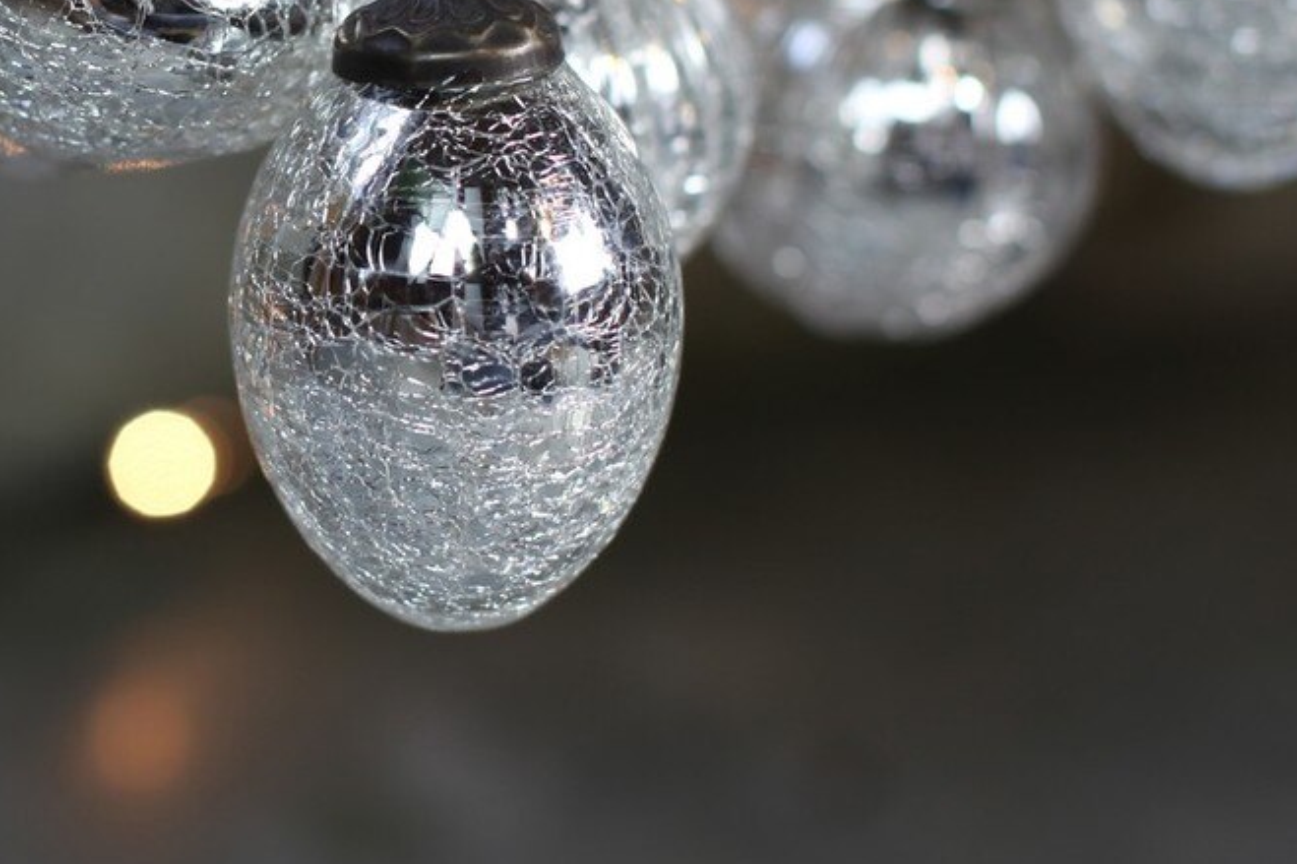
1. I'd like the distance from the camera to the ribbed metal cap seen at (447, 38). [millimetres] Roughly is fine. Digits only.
304
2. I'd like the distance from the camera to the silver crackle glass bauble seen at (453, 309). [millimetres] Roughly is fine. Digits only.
301
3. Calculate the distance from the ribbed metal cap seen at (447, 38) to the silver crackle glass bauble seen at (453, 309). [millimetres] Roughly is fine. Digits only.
22
